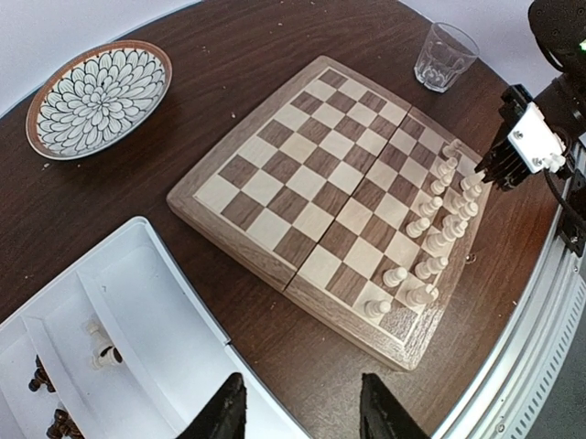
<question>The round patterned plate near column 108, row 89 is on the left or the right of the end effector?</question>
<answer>Aligning the TCP with the round patterned plate near column 108, row 89 requires a shift to the left.</answer>
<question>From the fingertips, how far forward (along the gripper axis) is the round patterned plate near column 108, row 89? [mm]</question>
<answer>The approach-axis offset between the TCP and the round patterned plate near column 108, row 89 is 314 millimetres.</answer>
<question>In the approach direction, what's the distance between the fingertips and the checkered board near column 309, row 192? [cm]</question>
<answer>Along the gripper's pointing direction, the checkered board near column 309, row 192 lies ahead of the fingertips by 22.2 centimetres.</answer>
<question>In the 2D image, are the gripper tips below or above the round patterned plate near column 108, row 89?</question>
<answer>The gripper tips appear below the round patterned plate near column 108, row 89 in the 2D image.</answer>
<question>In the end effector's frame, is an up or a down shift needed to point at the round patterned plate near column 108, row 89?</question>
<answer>To aim directly at the round patterned plate near column 108, row 89, the end effector must shift, in its own frame, up.</answer>
